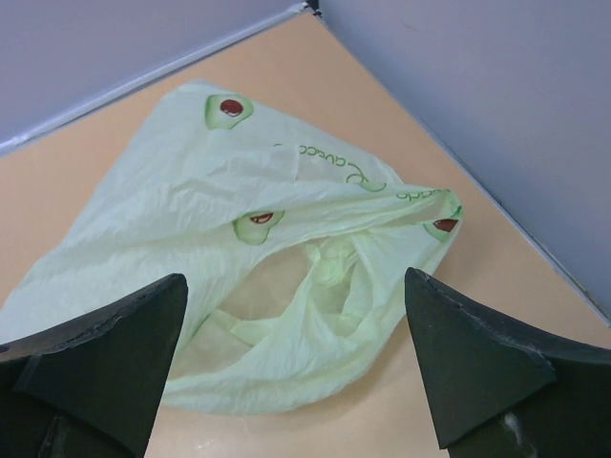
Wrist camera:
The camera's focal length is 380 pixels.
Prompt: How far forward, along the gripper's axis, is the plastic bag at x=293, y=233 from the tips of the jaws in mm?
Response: 117

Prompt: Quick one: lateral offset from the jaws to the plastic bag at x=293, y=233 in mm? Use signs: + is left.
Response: +6

